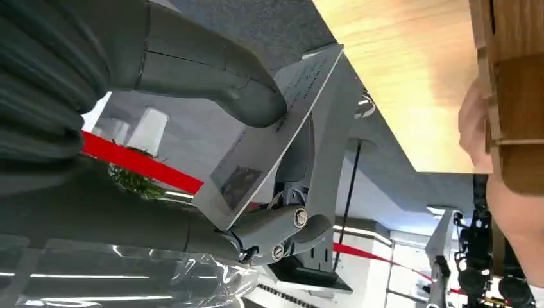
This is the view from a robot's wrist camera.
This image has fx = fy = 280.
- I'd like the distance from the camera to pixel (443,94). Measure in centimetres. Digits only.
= 29.7
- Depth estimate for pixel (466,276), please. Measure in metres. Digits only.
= 1.490
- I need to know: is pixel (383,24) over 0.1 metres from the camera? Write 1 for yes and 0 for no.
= 1
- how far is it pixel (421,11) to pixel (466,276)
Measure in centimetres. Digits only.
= 175.5
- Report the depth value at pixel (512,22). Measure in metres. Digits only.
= 0.143
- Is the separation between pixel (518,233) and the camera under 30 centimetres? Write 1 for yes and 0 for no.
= 0
